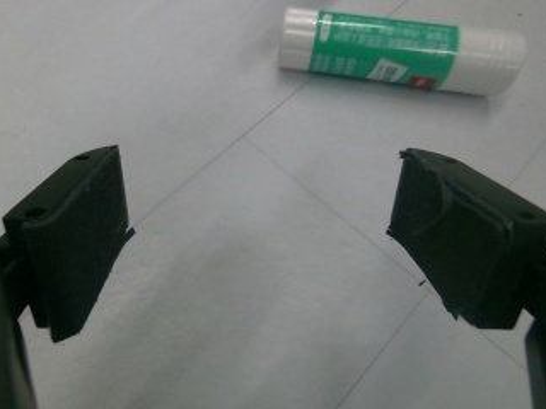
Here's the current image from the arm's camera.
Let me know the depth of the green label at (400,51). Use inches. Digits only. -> 5.9
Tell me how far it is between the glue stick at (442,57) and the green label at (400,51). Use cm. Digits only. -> 1.7
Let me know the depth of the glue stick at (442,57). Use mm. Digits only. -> 147
